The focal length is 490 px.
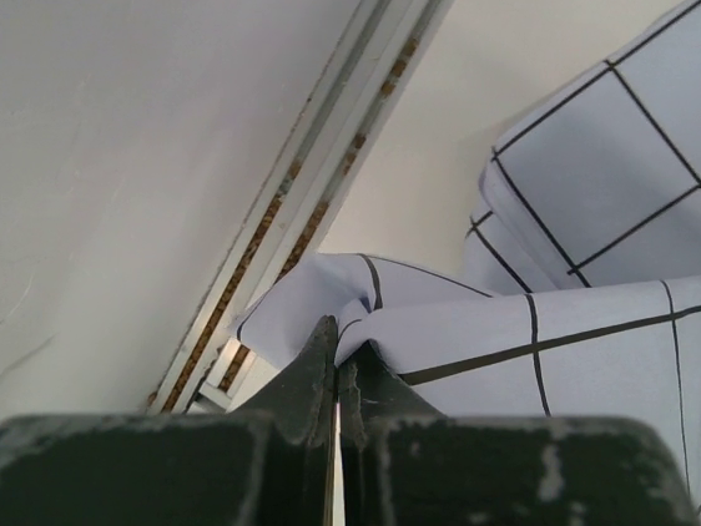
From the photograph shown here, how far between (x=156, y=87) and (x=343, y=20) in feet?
0.588

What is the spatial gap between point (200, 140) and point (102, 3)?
10.1 centimetres

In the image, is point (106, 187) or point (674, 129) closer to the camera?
point (106, 187)

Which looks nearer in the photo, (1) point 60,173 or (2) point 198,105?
(1) point 60,173

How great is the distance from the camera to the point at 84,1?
15.5 centimetres

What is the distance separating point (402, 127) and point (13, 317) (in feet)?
0.750

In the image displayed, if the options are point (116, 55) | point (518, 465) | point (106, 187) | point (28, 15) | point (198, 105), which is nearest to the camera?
point (518, 465)

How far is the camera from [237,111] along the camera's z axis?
279 millimetres

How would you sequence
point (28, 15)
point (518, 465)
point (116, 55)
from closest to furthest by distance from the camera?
point (518, 465) → point (28, 15) → point (116, 55)

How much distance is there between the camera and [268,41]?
0.267 m

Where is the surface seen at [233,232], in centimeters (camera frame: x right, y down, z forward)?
(-8.9, -2.3, 37.0)

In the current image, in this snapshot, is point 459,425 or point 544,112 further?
point 544,112

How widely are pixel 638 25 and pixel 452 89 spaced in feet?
0.351

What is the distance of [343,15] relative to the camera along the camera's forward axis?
335 mm

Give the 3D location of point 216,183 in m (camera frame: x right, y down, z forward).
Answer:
(-0.084, -0.050, 0.305)

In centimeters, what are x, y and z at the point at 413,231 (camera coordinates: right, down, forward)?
(3.9, -2.0, 30.4)

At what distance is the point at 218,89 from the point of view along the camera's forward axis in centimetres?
25.0

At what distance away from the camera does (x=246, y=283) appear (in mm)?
374

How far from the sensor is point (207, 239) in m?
0.338

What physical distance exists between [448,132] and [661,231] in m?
0.135

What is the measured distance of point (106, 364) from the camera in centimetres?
30.2

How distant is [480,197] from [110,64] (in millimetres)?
208

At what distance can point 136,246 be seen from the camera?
261 millimetres
